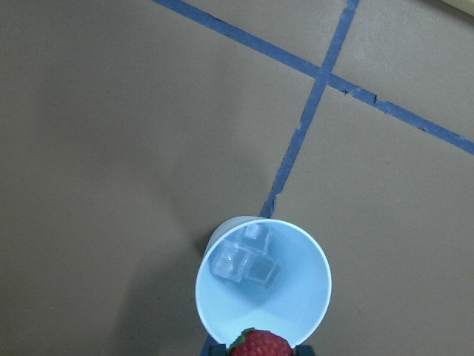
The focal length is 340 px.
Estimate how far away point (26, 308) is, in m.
0.253
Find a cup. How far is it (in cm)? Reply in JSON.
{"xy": [264, 278], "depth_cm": 26.5}
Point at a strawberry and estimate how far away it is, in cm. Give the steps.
Pixel: (254, 343)
Edges: (235, 341), (286, 341)
Apparent span = 286 - 235 = 51 px
Actual span ~ 2.4 cm
Distance = focal length * actual span / apparent span = 340 * 2.4 / 51 = 16.0 cm
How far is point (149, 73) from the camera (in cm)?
25.8
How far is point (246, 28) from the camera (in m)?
0.266
